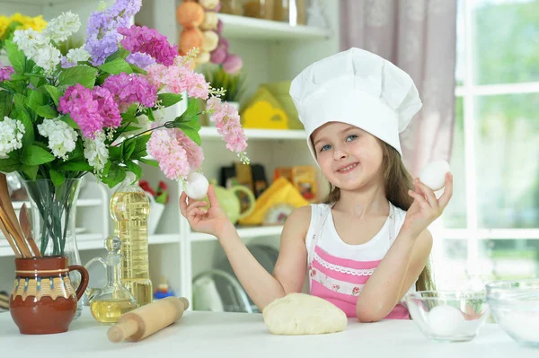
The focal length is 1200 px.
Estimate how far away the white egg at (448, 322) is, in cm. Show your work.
Opposite edges: (427, 320), (464, 320)
Actual size: about 5.4 cm
Size in the image = 464 - 427 = 37 px
Depth = focal length * actual size / size in the image = 1200 * 5.4 / 37 = 175.1 cm
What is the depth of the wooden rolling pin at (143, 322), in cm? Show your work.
Opposite edges: (108, 339), (189, 302)
Actual size: about 13.6 cm
Size in the image = sqrt((189 - 108)^2 + (339 - 302)^2) = 89 px
Depth = focal length * actual size / size in the image = 1200 * 13.6 / 89 = 183.4 cm
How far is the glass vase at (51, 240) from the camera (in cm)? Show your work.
Opposite edges: (75, 178), (75, 290)
Actual size: about 18.2 cm
Size in the image = 290 - 178 = 112 px
Depth = focal length * actual size / size in the image = 1200 * 18.2 / 112 = 195.0 cm
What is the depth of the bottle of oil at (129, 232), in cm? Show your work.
Opposite edges: (133, 173), (137, 304)
Actual size: about 23.2 cm
Size in the image = sqrt((137 - 133)^2 + (304 - 173)^2) = 131 px
Depth = focal length * actual size / size in the image = 1200 * 23.2 / 131 = 212.5 cm
